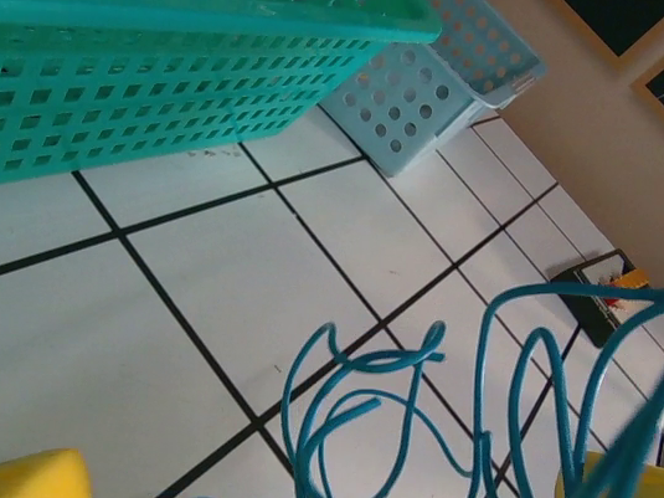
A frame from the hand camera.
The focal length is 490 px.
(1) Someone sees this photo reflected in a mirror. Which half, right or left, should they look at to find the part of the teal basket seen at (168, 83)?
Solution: Right
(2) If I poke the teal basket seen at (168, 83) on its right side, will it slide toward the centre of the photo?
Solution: No
